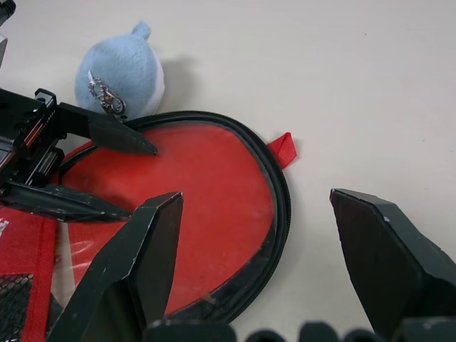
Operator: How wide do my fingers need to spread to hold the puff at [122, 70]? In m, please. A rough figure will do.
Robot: 0.07
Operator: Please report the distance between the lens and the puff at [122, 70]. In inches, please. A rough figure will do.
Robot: 8
